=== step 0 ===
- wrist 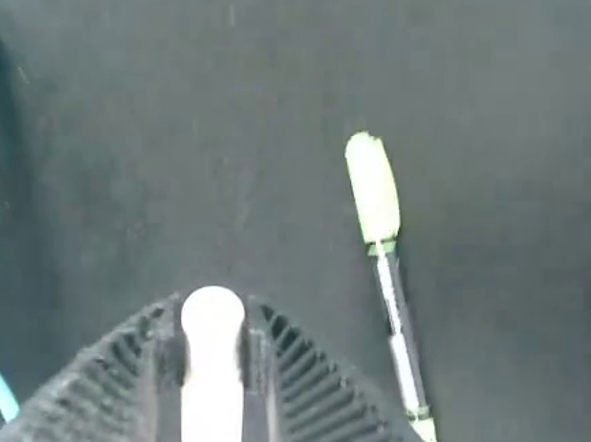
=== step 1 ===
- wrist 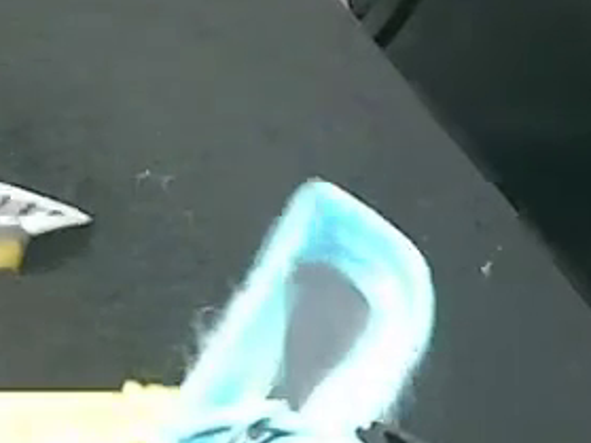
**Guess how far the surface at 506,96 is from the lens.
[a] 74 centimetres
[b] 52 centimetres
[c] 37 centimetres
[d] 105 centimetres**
[a]

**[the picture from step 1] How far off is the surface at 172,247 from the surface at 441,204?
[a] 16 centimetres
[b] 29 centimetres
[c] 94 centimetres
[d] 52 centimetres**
[a]

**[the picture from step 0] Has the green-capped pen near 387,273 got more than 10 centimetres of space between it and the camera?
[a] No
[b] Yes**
[b]

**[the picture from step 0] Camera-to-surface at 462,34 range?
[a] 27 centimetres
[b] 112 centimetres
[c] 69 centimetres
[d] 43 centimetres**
[a]

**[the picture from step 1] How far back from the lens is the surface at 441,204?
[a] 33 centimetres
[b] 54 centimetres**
[b]

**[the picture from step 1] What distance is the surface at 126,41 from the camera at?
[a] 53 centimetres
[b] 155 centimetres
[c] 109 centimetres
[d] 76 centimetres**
[a]

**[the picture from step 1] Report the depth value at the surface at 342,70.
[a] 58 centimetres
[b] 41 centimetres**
[a]

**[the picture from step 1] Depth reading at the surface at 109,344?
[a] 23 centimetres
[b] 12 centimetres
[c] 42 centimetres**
[c]

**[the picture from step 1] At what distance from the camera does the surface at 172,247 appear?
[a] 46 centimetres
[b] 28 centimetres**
[a]

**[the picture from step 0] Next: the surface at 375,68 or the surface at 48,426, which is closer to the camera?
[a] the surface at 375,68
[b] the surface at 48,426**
[b]

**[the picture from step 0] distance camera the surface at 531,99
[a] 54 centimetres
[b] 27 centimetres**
[b]

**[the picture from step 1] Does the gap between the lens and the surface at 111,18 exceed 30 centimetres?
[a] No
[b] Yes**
[b]

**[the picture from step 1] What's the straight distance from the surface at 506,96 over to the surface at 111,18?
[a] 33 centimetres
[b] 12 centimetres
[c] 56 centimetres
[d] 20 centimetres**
[a]

